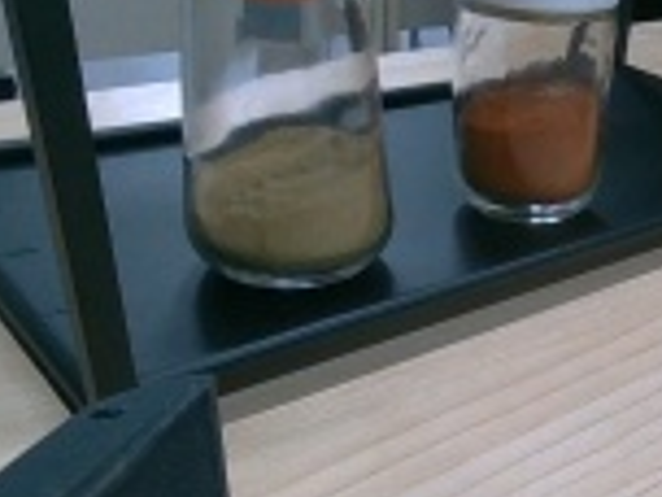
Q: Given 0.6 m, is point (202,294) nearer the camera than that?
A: yes
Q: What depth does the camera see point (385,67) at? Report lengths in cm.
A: 65.3 cm
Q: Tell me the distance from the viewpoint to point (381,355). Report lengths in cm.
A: 33.8 cm
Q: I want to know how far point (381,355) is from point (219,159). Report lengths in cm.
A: 8.5 cm
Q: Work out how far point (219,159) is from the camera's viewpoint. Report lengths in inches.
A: 13.4 in
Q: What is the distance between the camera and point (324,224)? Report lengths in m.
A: 0.341 m
